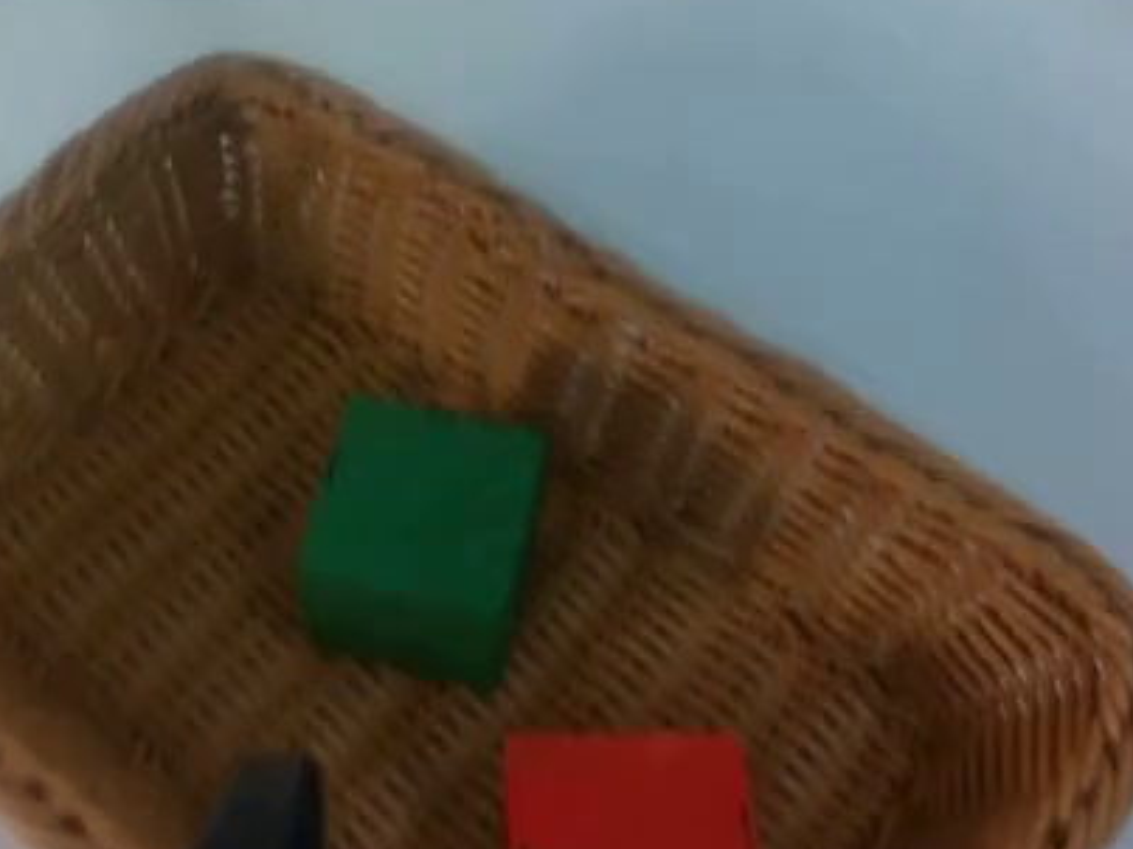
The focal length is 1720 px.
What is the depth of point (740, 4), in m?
0.553
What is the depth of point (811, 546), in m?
0.416
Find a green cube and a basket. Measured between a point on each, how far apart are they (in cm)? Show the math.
Green cube: at (420, 532), depth ≈ 39.0 cm
Basket: at (26, 498), depth ≈ 45.6 cm
Gap in the image plane ≈ 10.1 cm
Depth gap = 45.6 - 39.0 = 6.6 cm
Total distance = √(gap in the image plane² + depth gap²) = √(10.1² + 6.6²) = 12.1 cm
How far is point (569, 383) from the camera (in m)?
0.440
